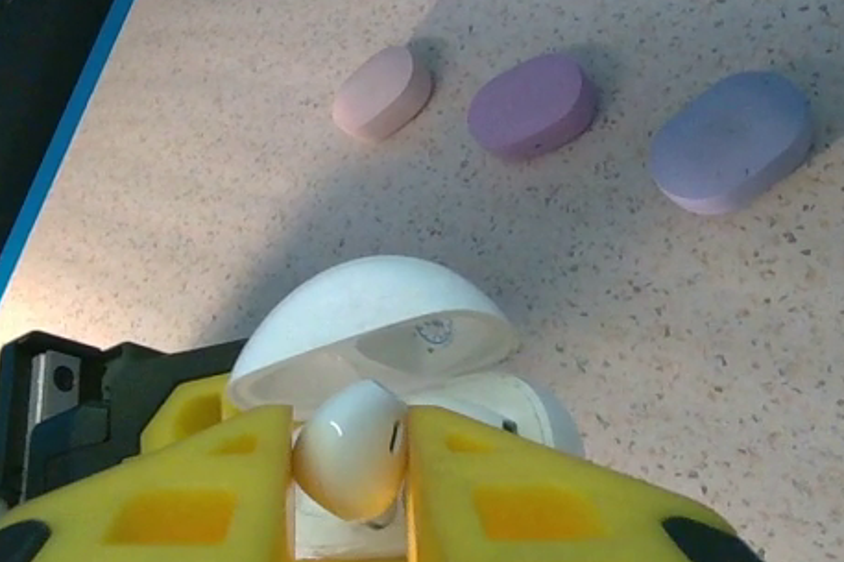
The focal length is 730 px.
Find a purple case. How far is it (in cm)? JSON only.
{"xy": [532, 108], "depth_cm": 33.4}
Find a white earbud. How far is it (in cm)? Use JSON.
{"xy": [348, 450], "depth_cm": 8.3}
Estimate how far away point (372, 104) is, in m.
0.405
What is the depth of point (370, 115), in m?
0.403
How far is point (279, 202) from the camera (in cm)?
46.3
